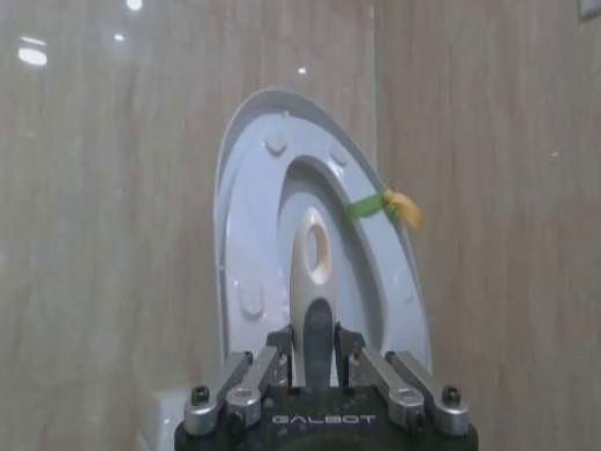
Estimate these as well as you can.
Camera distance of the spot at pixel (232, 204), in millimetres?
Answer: 522 mm
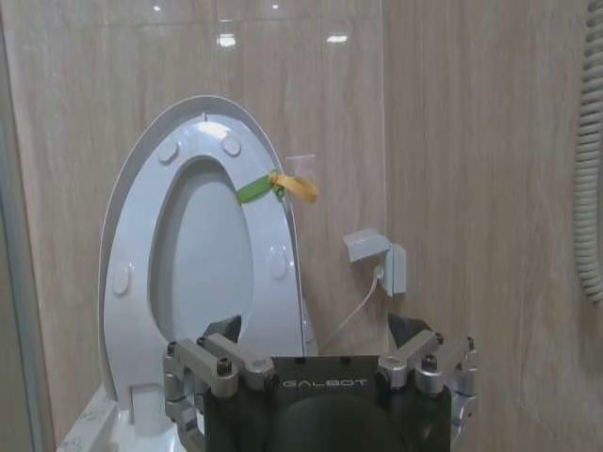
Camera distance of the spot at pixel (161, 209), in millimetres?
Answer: 595 mm
